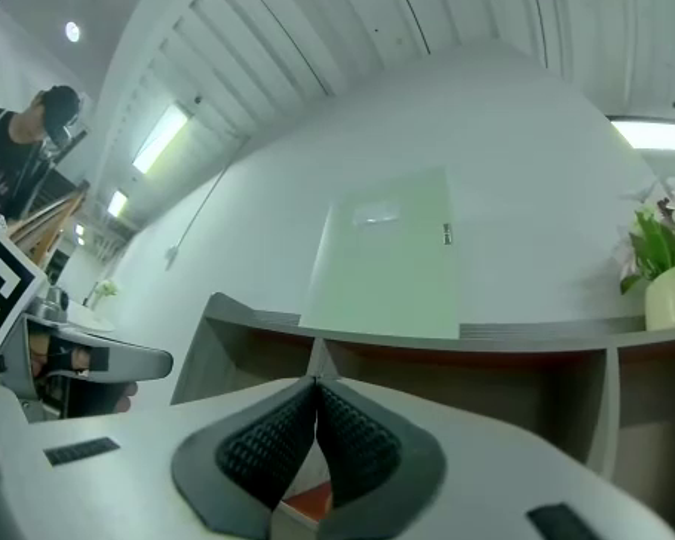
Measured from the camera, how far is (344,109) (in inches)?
40.88

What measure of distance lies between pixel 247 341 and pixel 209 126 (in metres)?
2.106

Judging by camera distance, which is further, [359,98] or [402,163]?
[359,98]

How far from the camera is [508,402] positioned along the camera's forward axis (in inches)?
9.26

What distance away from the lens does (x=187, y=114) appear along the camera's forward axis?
49.25 inches

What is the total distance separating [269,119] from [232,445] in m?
2.058

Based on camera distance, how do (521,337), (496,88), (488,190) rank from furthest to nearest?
(496,88)
(488,190)
(521,337)

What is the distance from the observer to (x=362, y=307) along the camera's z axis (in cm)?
32.5

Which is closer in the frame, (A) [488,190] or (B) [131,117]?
(A) [488,190]

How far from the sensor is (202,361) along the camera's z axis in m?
0.425

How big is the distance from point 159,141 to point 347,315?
2.314m

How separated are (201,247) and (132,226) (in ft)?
12.949

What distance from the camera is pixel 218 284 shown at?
739 mm

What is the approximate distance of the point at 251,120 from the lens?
158.4 cm

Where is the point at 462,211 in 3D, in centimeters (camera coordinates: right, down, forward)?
(26.1, -11.9, 43.0)

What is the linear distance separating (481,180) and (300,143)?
0.928 m

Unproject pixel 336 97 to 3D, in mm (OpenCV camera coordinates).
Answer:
(8, -1137, 1244)

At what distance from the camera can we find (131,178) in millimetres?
2318

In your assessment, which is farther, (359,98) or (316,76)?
(316,76)

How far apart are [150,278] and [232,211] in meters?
0.875

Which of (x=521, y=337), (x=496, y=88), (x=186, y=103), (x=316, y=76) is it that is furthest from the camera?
(x=186, y=103)

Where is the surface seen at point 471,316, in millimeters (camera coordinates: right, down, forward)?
(211, 75, 328)

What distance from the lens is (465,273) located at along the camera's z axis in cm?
36.7
